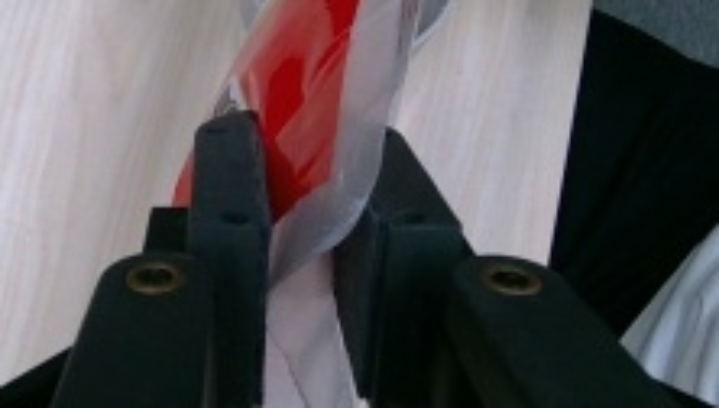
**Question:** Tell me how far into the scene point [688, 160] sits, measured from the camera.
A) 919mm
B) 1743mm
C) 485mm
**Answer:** C

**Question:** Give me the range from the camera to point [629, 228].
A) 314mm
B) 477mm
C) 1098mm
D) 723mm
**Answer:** B

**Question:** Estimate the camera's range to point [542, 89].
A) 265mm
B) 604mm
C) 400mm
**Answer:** C

